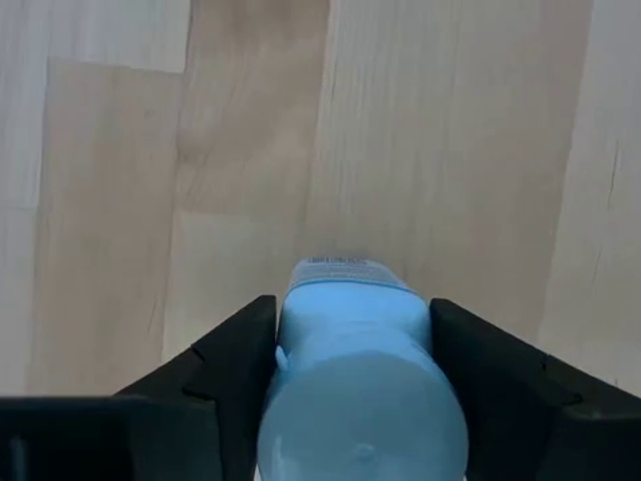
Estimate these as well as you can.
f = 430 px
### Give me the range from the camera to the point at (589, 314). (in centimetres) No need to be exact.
16 cm.

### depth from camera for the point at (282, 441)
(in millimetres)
75 mm.

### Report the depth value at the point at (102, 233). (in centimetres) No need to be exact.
15 cm.

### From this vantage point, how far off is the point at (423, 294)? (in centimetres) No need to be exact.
16 cm.

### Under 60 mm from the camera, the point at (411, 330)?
No.

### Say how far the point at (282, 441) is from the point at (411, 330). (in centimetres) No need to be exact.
4 cm.

